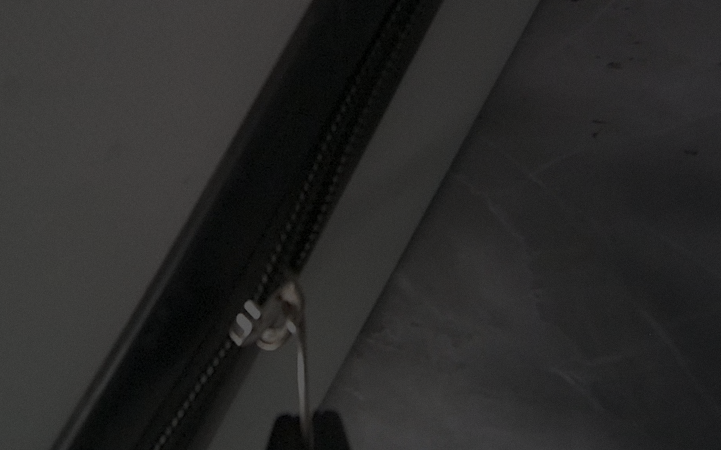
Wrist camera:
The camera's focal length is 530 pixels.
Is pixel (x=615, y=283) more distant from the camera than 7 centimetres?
yes
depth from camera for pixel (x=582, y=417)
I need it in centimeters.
16.4 centimetres
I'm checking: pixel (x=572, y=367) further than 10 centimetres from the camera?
yes
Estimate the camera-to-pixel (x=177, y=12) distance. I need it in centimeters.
6.2 centimetres
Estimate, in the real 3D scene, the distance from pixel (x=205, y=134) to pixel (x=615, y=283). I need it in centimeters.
13.4 centimetres
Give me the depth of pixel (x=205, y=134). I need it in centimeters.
7.5 centimetres
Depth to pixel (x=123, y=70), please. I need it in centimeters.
6.0 centimetres
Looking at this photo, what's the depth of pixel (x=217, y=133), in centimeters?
7.7 centimetres
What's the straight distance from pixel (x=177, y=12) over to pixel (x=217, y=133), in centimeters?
2.0 centimetres
